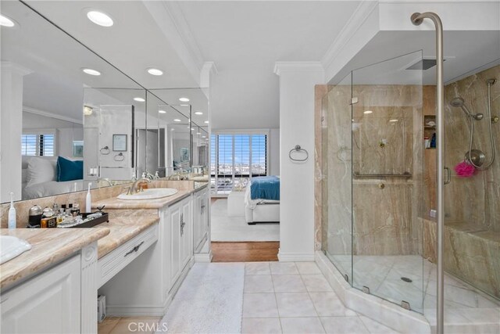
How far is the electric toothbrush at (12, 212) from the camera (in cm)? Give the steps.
Edge pixels: (12, 192), (12, 229)
Actual span across the view ~ 18.3 cm
Apparent span = 229 - 192 = 37 px
Focal length ~ 210 px
Distance from the camera = focal length * actual span / apparent span = 210 * 18.3 / 37 = 103.9 cm
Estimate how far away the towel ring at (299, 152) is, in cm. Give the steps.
Edge pixels: (288, 154), (308, 154)
Actual span across the view ~ 25.8 cm
Apparent span = 308 - 288 = 20 px
Distance from the camera = focal length * actual span / apparent span = 210 * 25.8 / 20 = 270.9 cm
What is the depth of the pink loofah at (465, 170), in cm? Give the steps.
Edge pixels: (454, 169), (476, 169)
Actual span across the view ~ 24.7 cm
Apparent span = 476 - 454 = 22 px
Distance from the camera = focal length * actual span / apparent span = 210 * 24.7 / 22 = 235.8 cm
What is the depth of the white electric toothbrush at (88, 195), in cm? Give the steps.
Edge pixels: (88, 182), (88, 212)
Actual span across the view ~ 21.3 cm
Apparent span = 212 - 182 = 30 px
Distance from the camera = focal length * actual span / apparent span = 210 * 21.3 / 30 = 149.1 cm
